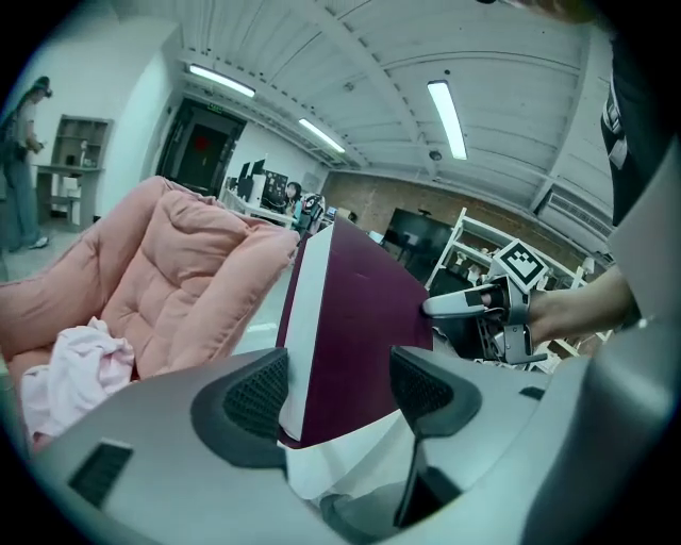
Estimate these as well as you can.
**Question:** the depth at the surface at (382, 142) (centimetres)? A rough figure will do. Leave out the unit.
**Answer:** 309

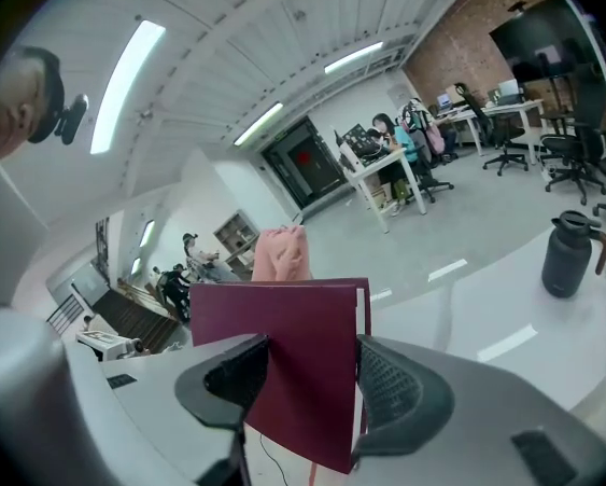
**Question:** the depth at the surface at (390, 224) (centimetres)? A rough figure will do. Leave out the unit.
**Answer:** 201

